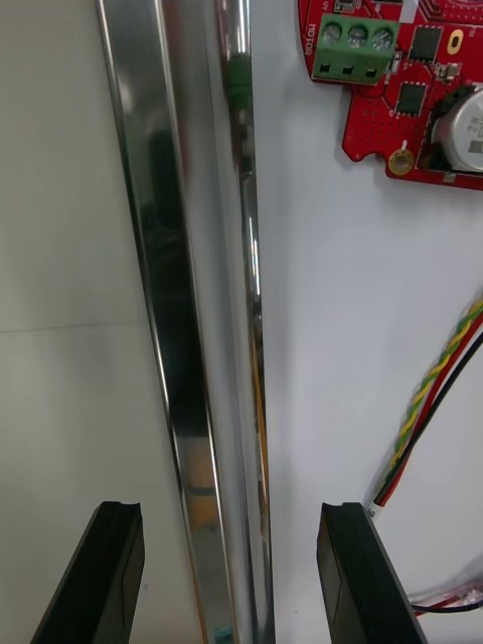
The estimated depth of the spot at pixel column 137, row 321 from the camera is 12.0 centimeters.
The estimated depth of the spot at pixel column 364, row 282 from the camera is 11.5 centimeters.
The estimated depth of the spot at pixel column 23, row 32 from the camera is 9.3 centimeters.
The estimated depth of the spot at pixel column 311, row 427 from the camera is 13.5 centimeters.
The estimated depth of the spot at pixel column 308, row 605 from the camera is 17.0 centimeters.
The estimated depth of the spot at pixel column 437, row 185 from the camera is 10.5 centimeters.
